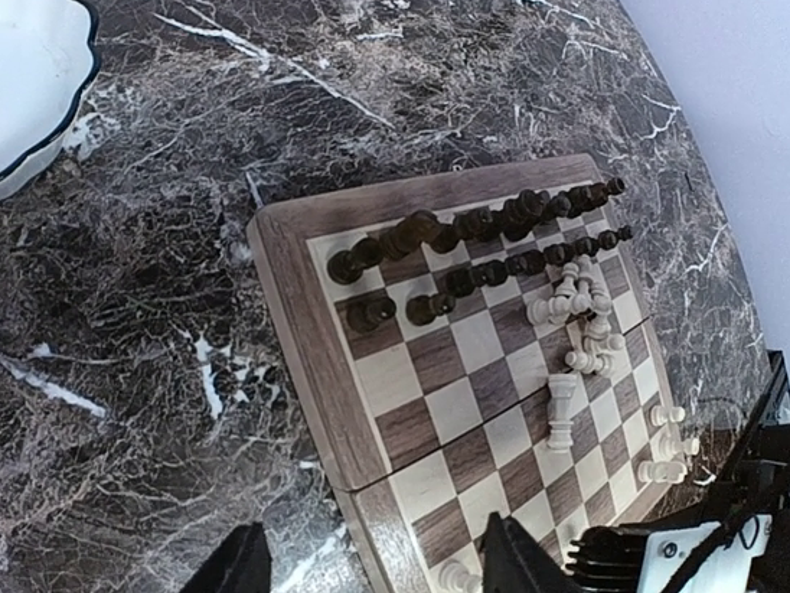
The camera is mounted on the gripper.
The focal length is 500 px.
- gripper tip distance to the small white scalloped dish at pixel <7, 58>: 28 centimeters.
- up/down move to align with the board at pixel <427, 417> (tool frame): 8 centimeters down.
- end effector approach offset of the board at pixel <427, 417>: 13 centimeters.
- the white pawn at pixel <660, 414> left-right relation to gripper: Right.
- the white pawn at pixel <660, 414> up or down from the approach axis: Down.
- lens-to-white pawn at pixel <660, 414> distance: 33 centimeters.
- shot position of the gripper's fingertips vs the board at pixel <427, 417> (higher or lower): Lower.
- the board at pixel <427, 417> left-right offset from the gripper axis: 3 centimeters right.
